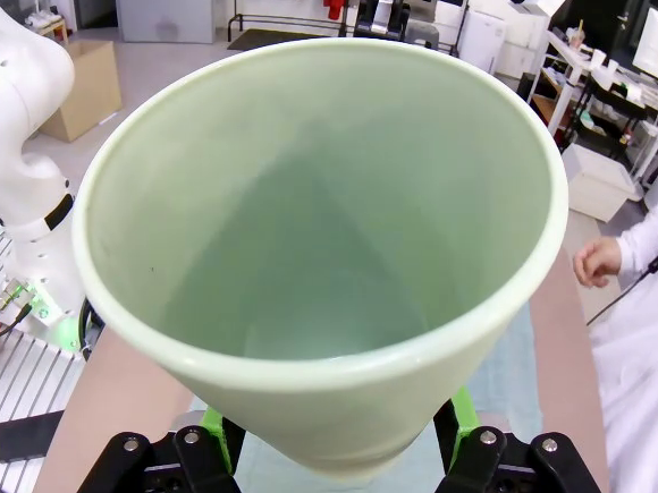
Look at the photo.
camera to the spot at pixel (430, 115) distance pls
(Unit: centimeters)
~10.1 centimeters
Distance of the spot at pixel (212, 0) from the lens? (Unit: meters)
~2.941 meters
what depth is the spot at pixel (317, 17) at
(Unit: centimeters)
~337.5 centimeters
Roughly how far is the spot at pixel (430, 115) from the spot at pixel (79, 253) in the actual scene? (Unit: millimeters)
~87 millimeters
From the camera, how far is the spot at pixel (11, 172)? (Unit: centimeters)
~37.3 centimeters
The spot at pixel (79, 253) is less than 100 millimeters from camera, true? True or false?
true
